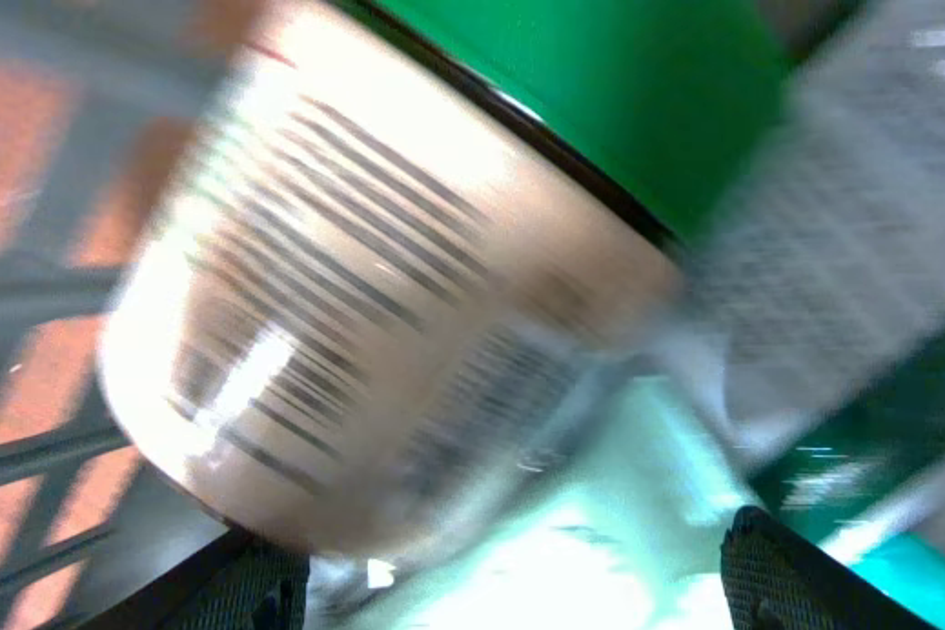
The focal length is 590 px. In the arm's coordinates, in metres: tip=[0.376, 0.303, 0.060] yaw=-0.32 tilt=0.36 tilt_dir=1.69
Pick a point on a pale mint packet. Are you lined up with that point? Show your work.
Pale mint packet: pixel (643, 492)
Spot straight below the gripper: (526, 508)
Offset right in the picture ≈ 0.021 m
Offset up in the picture ≈ 0.005 m
Picture right, in the arm's axes = (cos(yaw), sin(yaw)) = (cos(-0.32), sin(-0.32)) = (0.949, -0.315)
Picture up, in the arm's axes = (-sin(yaw), cos(yaw)) = (0.315, 0.949)
Move = offset right * picture right + offset up * picture up = 0.021 * (0.949, -0.315) + 0.005 * (0.315, 0.949) = (0.022, -0.002) m
Target = tip + move = (0.376, 0.303) + (0.022, -0.002) = (0.398, 0.301) m
Length of the move = sqrt(0.022^2 + (-0.002)^2) = 0.022 m
Lined up (within 0.02 m)? 0.022 >= 0.02, so no
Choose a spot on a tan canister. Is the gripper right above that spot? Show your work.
Tan canister: pixel (354, 312)
Spot straight below the gripper: (526, 508)
Offset right in the picture ≈ -0.015 m
Offset up in the picture ≈ 0.039 m
Picture right, in the arm's axes = (cos(yaw), sin(yaw)) = (cos(-0.32), sin(-0.32)) = (0.949, -0.315)
Picture up, in the arm's axes = (-sin(yaw), cos(yaw)) = (0.315, 0.949)
Move = offset right * picture right + offset up * picture up = -0.015 * (0.949, -0.315) + 0.039 * (0.315, 0.949) = (-0.002, 0.042) m
Target = tip + move = (0.376, 0.303) + (-0.002, 0.042) = (0.374, 0.345) m
Length of the move = sqrt((-0.002)^2 + 0.042^2) = 0.042 m
Lined up (within 0.02 m)? 0.042 >= 0.02, so no
